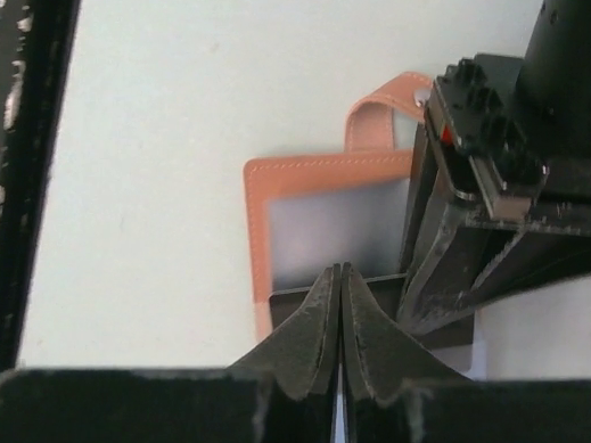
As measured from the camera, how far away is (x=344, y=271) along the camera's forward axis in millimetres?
136

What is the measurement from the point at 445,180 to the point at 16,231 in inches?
6.36

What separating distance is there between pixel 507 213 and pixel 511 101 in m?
0.039

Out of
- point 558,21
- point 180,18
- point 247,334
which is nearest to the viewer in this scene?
point 558,21

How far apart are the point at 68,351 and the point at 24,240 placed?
1.88 inches

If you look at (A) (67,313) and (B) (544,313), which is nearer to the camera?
(A) (67,313)

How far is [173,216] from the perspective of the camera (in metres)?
0.203

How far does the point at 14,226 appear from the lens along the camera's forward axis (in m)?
0.197

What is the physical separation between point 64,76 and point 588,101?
17.7 centimetres

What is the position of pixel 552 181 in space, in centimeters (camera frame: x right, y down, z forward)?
(6.6, -1.0, 11.9)

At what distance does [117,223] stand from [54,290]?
0.037m

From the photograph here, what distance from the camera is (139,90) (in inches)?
7.60

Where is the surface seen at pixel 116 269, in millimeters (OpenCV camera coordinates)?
(-71, 19, 204)

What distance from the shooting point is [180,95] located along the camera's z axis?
0.195 meters

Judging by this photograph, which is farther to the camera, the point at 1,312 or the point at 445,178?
the point at 1,312

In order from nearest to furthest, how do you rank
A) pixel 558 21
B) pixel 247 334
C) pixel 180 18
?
pixel 558 21
pixel 180 18
pixel 247 334

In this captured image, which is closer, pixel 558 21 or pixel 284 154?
pixel 558 21

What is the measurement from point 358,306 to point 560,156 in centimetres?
6.5

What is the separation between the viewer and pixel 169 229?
0.667 ft

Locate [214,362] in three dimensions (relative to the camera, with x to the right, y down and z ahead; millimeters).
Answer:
(-34, 61, 215)

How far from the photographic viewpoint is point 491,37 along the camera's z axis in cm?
20.1

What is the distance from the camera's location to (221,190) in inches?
7.97

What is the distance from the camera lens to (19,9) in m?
0.183
